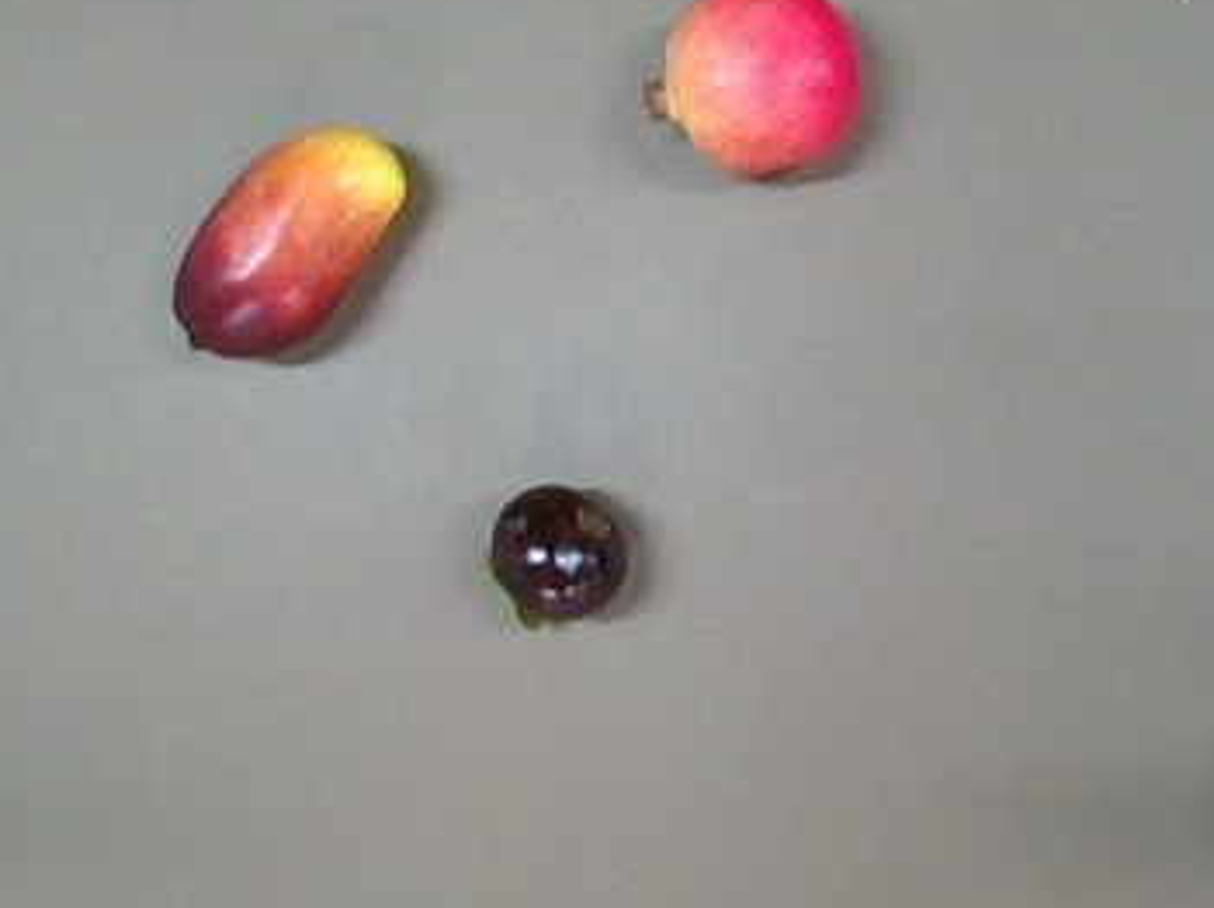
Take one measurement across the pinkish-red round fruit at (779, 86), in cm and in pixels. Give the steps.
Real span ~ 8.0 cm
Edge pixels: (683, 12), (845, 137)
Apparent span = sqrt((845 - 683)**2 + (137 - 12)**2) = 205 px
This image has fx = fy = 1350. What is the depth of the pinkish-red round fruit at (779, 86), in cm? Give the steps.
Depth = focal length * real span / apparent span = 1350 * 8.0 / 205 = 52.7 cm
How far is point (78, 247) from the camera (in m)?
0.640
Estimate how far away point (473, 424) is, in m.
0.625
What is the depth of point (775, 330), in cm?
59.8
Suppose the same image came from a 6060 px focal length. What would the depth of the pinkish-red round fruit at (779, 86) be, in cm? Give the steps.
Depth = focal length * real span / apparent span = 6060 * 8.0 / 205 = 236.5 cm
